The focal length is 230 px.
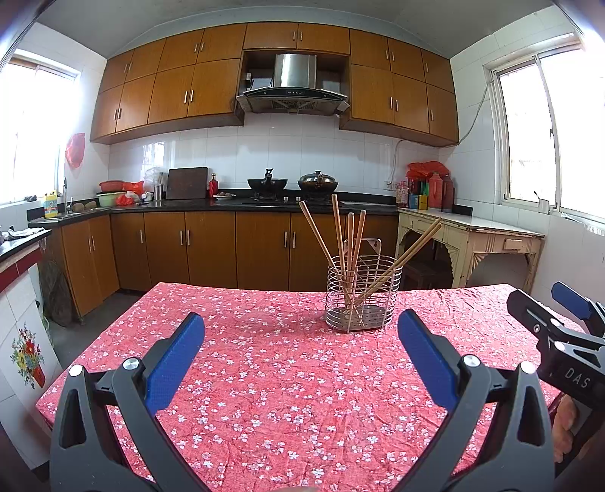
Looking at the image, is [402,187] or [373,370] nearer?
[373,370]

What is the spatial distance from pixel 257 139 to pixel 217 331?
1.916m

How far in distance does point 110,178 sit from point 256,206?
6.339 feet

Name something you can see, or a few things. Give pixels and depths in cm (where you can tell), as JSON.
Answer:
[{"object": "chopsticks", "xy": [349, 257]}, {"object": "counter", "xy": [264, 363], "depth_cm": 32.8}, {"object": "wire basket", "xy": [359, 290]}]

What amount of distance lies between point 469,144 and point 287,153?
5.559 feet

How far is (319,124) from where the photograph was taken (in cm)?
193.8

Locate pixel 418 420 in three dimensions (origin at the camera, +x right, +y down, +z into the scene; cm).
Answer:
(14.9, 22.3, 20.8)

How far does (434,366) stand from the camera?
0.234 feet

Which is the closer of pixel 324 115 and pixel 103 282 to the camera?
pixel 103 282

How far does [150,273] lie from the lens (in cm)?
157.2

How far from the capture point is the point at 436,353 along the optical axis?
73 millimetres

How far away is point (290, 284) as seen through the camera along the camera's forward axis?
65.85 inches

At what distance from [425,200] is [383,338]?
6.203ft

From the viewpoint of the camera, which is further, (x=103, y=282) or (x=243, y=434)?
(x=103, y=282)

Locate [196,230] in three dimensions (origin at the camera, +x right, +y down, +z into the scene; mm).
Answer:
(-737, -108, 1522)

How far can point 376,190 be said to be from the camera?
2.115 metres

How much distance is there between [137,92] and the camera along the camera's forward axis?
1.364 m

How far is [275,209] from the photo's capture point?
153.2 cm
